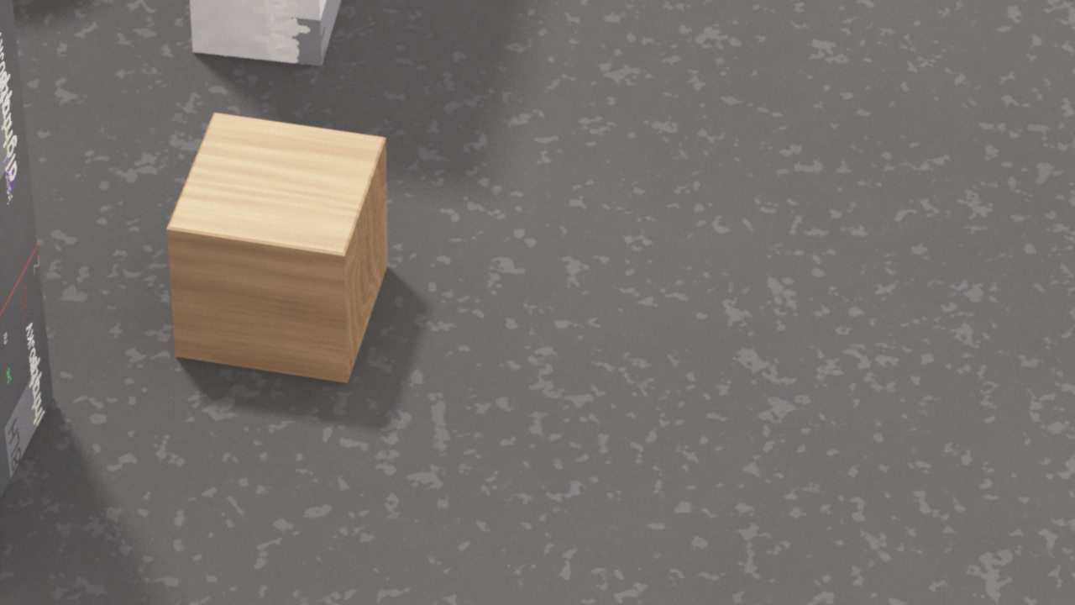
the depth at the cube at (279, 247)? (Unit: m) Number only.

0.905

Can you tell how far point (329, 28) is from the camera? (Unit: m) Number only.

1.030

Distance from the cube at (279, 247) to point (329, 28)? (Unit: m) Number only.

0.140

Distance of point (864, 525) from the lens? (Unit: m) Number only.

0.901

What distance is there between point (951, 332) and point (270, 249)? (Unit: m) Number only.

0.181

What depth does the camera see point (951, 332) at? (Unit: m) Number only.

0.951

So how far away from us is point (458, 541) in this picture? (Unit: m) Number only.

0.895

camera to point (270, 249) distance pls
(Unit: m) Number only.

0.906

